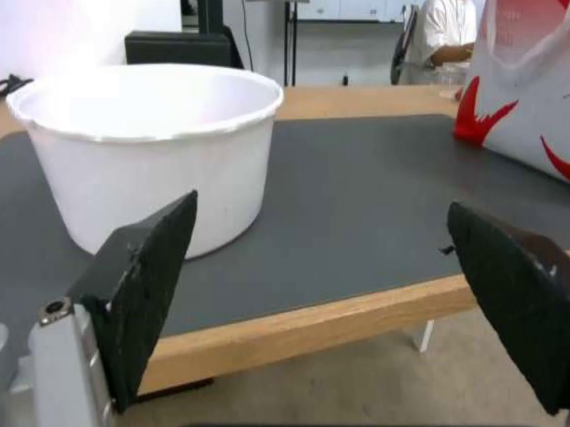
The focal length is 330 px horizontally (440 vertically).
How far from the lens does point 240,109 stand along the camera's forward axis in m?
0.393

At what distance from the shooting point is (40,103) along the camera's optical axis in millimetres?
305

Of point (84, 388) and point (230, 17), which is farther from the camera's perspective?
point (230, 17)

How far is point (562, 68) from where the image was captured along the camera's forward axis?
1.228 ft

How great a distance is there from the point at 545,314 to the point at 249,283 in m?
0.221

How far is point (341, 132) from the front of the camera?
57.9cm

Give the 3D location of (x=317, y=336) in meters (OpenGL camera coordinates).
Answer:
(0.026, -0.074, -0.262)

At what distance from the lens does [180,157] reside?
0.244 m

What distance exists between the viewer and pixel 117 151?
231 millimetres

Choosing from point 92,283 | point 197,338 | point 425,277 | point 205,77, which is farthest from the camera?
point 205,77

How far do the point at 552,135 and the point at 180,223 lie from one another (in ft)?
1.601

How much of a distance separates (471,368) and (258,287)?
1.250 m

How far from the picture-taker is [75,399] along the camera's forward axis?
0.062 m

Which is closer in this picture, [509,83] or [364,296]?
[364,296]

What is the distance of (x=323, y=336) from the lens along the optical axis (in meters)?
0.264

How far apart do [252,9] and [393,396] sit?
2.562 metres

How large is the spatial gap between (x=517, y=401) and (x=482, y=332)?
0.268 meters

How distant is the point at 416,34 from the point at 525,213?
86.32 inches

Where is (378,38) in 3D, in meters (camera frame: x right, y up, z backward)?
(0.938, 1.310, -3.223)

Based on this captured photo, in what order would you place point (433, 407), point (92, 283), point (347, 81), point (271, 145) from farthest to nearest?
1. point (347, 81)
2. point (433, 407)
3. point (271, 145)
4. point (92, 283)

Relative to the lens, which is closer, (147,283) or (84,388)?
(84,388)

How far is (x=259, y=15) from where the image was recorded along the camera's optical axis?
2.850m

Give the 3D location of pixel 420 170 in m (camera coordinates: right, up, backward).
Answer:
(0.197, 0.048, -0.468)
